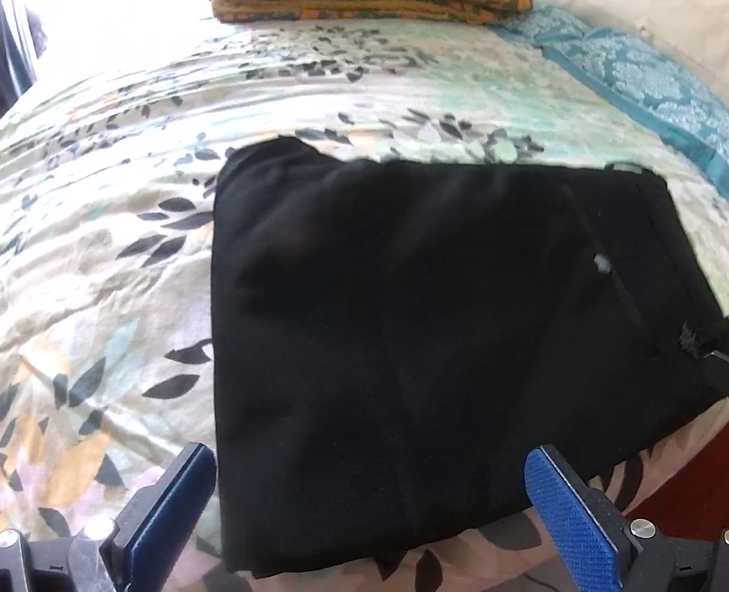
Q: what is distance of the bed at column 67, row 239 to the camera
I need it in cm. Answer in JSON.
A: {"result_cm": 24.8}
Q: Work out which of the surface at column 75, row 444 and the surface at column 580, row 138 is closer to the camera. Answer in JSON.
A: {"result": "surface at column 75, row 444"}
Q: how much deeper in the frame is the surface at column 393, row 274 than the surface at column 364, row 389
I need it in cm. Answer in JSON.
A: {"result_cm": 3.4}
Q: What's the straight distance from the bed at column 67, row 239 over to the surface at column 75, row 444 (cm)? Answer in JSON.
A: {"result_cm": 19.3}
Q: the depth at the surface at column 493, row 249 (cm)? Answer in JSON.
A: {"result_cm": 17.7}
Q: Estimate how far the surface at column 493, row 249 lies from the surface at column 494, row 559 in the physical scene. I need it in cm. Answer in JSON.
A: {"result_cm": 14.9}
